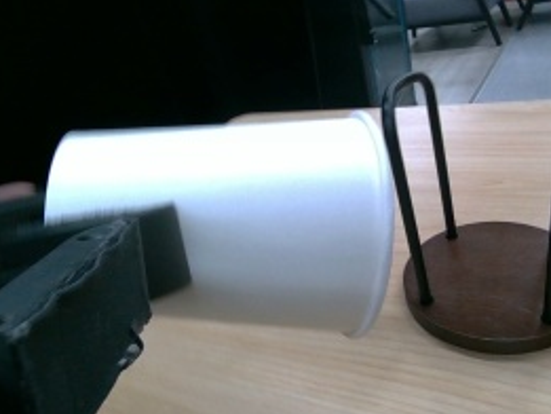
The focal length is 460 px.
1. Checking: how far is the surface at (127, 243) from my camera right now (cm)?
8.9 cm.
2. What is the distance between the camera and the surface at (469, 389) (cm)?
21.5 cm.
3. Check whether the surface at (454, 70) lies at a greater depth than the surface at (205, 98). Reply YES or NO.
YES.
